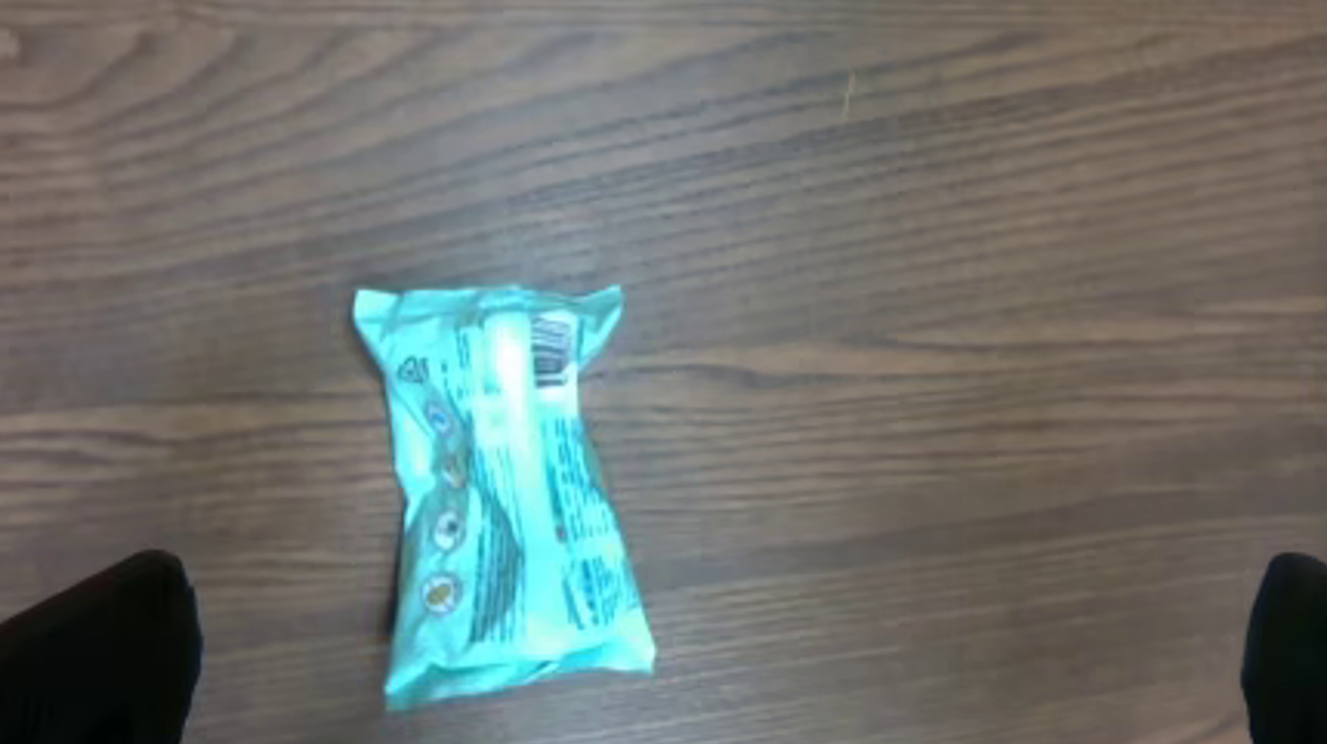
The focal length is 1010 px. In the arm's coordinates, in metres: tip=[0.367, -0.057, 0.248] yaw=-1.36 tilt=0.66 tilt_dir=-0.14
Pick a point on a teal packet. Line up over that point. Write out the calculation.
Teal packet: at (519, 591)
Spot straight below the gripper: (506, 474)
Gap right in the picture ≈ 0.006 m
Gap up in the picture ≈ -0.034 m
Picture right, in the arm's axes = (cos(yaw), sin(yaw)) = (cos(-1.36), sin(-1.36)) = (0.209, -0.978)
Picture up, in the arm's axes = (-sin(yaw), cos(yaw)) = (0.978, 0.209)
Move = gap right * picture right + gap up * picture up = 0.006 * (0.209, -0.978) + (-0.034) * (0.978, 0.209) = (-0.032, -0.013) m
Target = tip + move = (0.367, -0.057) + (-0.032, -0.013) = (0.335, -0.070) m
Distance to move = sqrt((-0.032)^2 + (-0.013)^2) = 0.035 m
Lined up before the move (within 0.02 m)? 0.035 >= 0.02, so no
